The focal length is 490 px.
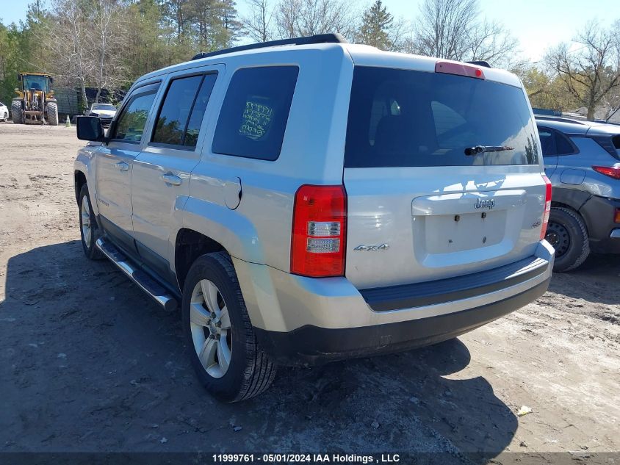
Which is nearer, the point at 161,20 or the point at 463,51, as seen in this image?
the point at 463,51

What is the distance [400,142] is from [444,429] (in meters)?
1.64

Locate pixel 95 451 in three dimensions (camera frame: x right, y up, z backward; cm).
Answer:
(-112, -114, -258)

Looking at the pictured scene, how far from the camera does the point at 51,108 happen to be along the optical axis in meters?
33.9

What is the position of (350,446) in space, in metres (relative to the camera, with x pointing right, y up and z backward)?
(0.22, -1.15, -2.66)

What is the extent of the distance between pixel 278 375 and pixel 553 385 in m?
1.91

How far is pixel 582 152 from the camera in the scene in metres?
5.77

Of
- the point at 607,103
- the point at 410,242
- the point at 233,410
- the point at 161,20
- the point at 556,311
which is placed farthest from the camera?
the point at 161,20

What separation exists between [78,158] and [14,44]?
56.6 metres

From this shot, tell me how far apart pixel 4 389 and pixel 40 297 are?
1632mm

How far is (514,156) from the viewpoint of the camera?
10.0 feet

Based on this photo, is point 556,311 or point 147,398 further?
point 556,311

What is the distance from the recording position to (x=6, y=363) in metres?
3.40

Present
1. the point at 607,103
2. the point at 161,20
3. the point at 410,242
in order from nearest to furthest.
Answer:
the point at 410,242
the point at 607,103
the point at 161,20

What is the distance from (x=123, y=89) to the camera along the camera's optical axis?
156 ft

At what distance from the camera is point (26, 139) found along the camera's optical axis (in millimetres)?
20944

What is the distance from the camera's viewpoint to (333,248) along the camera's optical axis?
7.55 feet

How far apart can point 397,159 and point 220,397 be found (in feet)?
5.66

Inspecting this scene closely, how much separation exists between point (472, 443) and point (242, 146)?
2.09 metres

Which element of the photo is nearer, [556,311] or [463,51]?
[556,311]

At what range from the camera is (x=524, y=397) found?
325 cm

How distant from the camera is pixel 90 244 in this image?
18.4 feet

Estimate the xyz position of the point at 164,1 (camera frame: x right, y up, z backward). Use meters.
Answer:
(-16.69, 26.40, -56.61)
